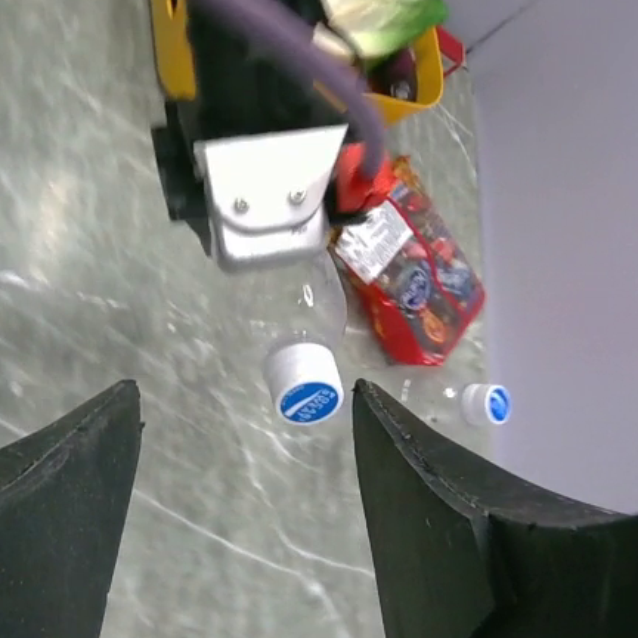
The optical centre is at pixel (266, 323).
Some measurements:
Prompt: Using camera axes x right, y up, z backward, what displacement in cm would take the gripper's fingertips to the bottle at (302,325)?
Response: (2.1, 1.7, -9.4)

